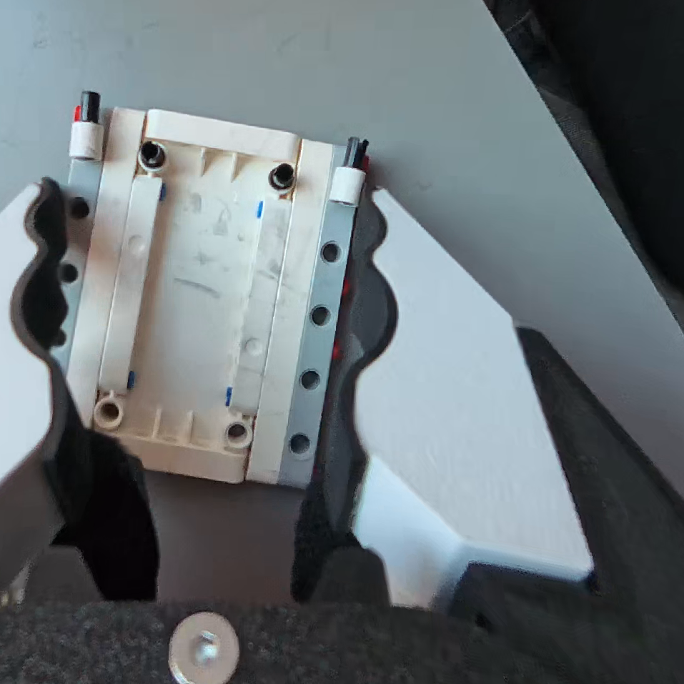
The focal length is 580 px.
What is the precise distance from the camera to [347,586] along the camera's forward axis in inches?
2.51

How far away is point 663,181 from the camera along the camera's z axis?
260mm

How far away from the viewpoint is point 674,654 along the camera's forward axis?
0.067 m

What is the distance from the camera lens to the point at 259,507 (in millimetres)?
156

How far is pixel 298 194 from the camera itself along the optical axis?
14.0 centimetres

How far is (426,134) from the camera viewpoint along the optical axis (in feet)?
0.506

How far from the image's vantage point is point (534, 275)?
166mm

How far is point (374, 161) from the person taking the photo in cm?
15.2

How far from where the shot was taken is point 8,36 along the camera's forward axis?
4.88 inches
